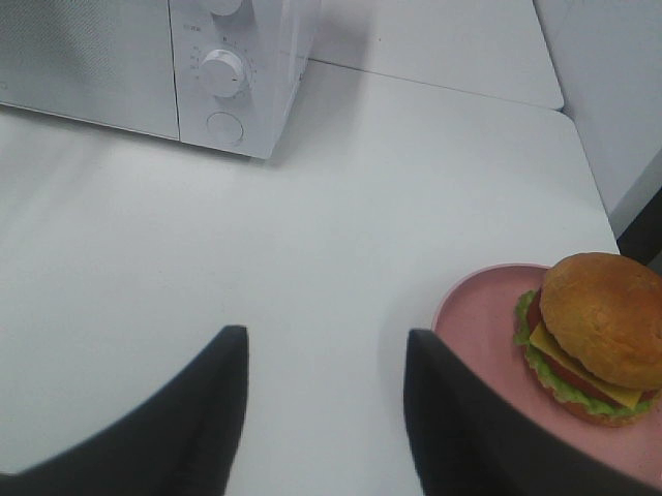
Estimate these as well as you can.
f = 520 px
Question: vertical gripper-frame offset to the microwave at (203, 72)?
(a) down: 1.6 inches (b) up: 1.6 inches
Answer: b

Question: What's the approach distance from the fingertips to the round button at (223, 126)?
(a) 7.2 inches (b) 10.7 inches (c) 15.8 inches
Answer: c

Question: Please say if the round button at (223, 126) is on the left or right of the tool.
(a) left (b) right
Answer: a

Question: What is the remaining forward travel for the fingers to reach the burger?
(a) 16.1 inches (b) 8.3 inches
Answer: b

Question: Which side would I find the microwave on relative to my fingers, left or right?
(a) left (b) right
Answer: a

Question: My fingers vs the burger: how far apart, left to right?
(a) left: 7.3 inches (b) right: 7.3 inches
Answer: b

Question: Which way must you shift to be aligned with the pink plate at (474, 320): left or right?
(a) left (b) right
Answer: b

